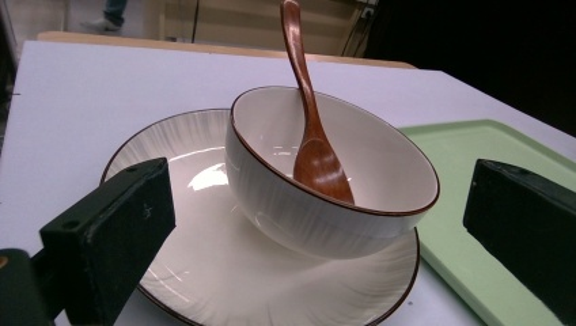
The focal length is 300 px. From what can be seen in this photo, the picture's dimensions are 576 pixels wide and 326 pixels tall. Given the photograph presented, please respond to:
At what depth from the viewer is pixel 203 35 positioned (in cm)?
152.7

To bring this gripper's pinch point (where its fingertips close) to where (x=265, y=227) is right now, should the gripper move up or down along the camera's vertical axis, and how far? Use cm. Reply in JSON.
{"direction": "down", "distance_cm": 2.4}

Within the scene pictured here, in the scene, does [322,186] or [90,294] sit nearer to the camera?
[90,294]

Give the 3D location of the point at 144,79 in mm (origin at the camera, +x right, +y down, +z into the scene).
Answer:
(-149, -87, 306)

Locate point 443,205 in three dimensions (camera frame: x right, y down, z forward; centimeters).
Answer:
(13.9, 3.9, 25.9)

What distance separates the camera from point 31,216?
0.529 ft

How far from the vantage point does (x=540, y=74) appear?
103.5 cm

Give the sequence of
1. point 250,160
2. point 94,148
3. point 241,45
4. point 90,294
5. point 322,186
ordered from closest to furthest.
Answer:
point 90,294 < point 250,160 < point 322,186 < point 94,148 < point 241,45

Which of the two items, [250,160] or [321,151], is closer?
[250,160]

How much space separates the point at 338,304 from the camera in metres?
0.15

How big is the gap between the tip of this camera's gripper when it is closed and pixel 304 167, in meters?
0.06

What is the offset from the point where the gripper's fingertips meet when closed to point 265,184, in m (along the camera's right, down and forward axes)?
(-0.019, 0.002, 0.009)

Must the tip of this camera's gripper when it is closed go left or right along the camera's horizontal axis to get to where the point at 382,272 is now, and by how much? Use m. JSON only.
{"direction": "right", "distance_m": 0.043}

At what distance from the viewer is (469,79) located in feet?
4.03

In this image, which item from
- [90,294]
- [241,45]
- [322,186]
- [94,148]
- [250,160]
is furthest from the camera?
[241,45]

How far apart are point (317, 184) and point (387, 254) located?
0.06 m

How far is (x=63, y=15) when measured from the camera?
199.4cm

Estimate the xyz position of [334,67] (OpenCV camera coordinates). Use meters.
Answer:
(0.084, -0.166, 0.513)

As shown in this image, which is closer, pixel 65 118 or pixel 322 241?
pixel 322 241

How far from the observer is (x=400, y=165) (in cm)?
18.0

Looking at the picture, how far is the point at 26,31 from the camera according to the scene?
1689 mm

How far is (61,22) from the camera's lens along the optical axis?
1907 millimetres

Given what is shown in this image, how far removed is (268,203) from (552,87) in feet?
4.32

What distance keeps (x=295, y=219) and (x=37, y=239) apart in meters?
0.14

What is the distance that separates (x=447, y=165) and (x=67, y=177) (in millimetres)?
346

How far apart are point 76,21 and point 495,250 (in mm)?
2593

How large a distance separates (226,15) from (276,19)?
28.9cm
